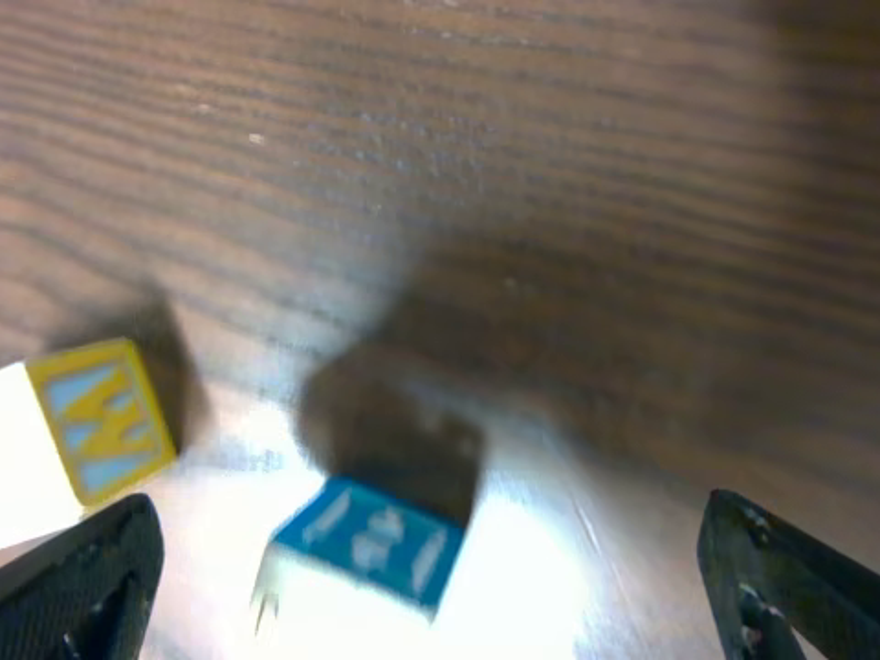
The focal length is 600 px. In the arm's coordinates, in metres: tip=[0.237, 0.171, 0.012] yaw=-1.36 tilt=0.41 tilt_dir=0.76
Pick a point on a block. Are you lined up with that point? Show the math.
Block: at (35, 439)
Going straight down, the gripper lands at: (447, 492)
Error right in the image ~ -0.070 m
Error up in the image ~ 0.014 m
Image right, in the arm's axes = (cos(yaw), sin(yaw)) = (cos(-1.36), sin(-1.36)) = (0.209, -0.978)
Image up, in the arm's axes = (-sin(yaw), cos(yaw)) = (0.978, 0.209)
Move = error right * image right + error up * image up = -0.070 * (0.209, -0.978) + 0.014 * (0.978, 0.209) = (-0.001, 0.071) m
New position = tip + move = (0.237, 0.171) + (-0.001, 0.071) = (0.236, 0.242) m
Length of the move = sqrt((-0.001)**2 + 0.071**2) = 0.071 m
Lined up (within 0.02 m)? 0.071 >= 0.02, so no
